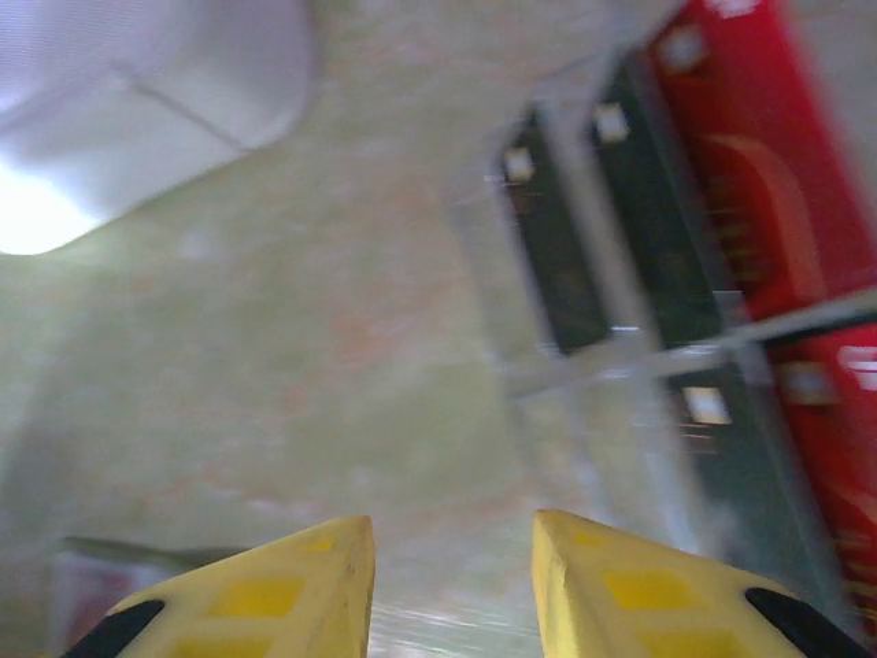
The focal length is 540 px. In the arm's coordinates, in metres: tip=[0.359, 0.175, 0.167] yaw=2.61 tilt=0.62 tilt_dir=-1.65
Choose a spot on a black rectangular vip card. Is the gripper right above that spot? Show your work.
Black rectangular vip card: at (546, 226)
Spot straight below the gripper: (554, 448)
Gap right in the picture ≈ 0.007 m
Gap up in the picture ≈ 0.084 m
Picture right, in the arm's axes = (cos(yaw), sin(yaw)) = (cos(2.61), sin(2.61)) = (-0.862, 0.507)
Picture up, in the arm's axes = (-sin(yaw), cos(yaw)) = (-0.507, -0.862)
Move = gap right * picture right + gap up * picture up = 0.007 * (-0.862, 0.507) + 0.084 * (-0.507, -0.862) = (-0.049, -0.069) m
Goal = tip + move = (0.359, 0.175) + (-0.049, -0.069) = (0.310, 0.106) m
Distance to move = sqrt((-0.049)^2 + (-0.069)^2) = 0.085 m
Lined up (within 0.02 m)? 0.085 >= 0.02, so no
